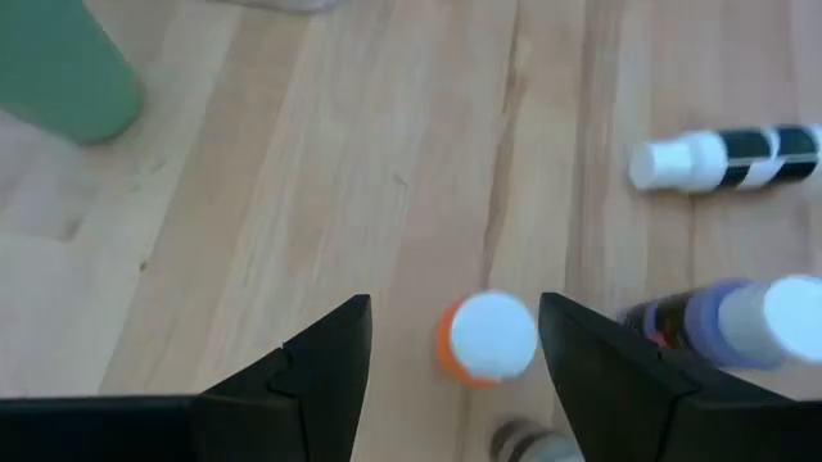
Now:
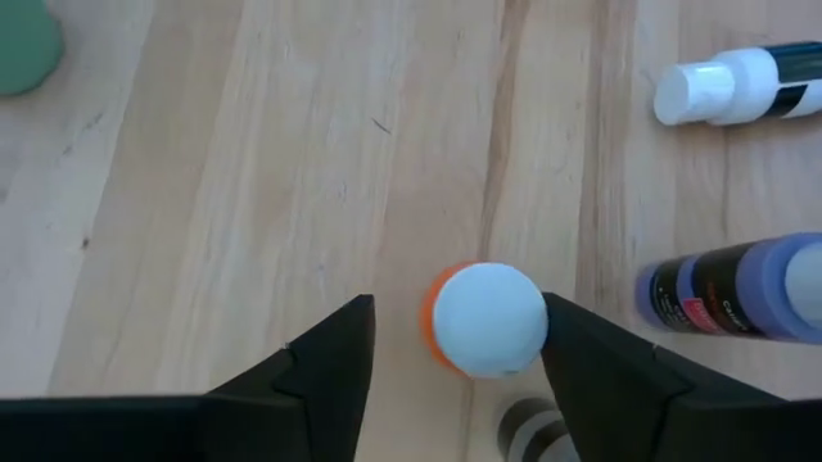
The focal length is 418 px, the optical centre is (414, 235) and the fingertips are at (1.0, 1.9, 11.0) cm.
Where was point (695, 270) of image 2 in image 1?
[657, 309]
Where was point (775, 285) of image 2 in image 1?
[711, 321]
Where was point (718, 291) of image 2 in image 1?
[673, 328]
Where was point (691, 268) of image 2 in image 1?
[655, 308]
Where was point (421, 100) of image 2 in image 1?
[434, 161]
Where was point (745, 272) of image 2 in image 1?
[691, 311]
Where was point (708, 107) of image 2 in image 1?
[670, 178]
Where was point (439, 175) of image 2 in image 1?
[448, 222]
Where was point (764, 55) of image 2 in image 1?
[716, 139]
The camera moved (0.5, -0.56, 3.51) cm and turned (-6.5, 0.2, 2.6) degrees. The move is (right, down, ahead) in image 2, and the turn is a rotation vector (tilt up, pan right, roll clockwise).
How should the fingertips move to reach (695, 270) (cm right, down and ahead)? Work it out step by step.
In image 1: (657, 309)
Lens distortion: small
Without the rotation = (657, 309) rotated by (6.5, -0.2, -2.6) degrees = (654, 250)
Shift in x = 654 − 695 = -41 px
Pixels from centre = 654 − 414 = 240 px
Depth = (focal length × move right − pixels from centre × move ahead) / shift = (418 × 0.5 − 240 × 3.51) / (-41) = (209 − 842.4) / (-41) = -633.4 / (-41) = 15.4 cm
Right of the camera = (x − centre x) × depth / focal length = (695 − 414) × 15.4 / 418 = 10.4 cm
Down from the camera = (y − centre y) × depth / focal length = (270 − 235) × 15.4 / 418 = 1.3 cm
Offset = (right, down, depth) − fingertips = (10.4, 1.3, 15.4) − (1.0, 1.9, 11.0) = (9.4, -0.6, 4.4) cm
Is that point where the fingertips would close? no
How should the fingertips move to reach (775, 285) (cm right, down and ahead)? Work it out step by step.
In image 1: (711, 321)
Lens distortion: small
Without the rotation = (711, 321) rotated by (6.5, -0.2, -2.6) degrees = (707, 259)
Shift in x = 707 − 775 = -68 px
Pixels from centre = 707 − 414 = 293 px
Depth = (focal length × move right − pixels from centre × move ahead) / shift = (418 × 0.5 − 293 × 3.51) / (-68) = (209 − 1028.43) / (-68) = -819.43 / (-68) = 12.1 cm
Right of the camera ≈ 10.6 cm
Down from the camera ≈ 1.5 cm
Offset = (right, down, depth) − fingertips = (10.6, 1.5, 12.1) − (1.0, 1.9, 11.0) = (9.6, -0.4, 1.1) cm
Is that point where the fingertips would close? no
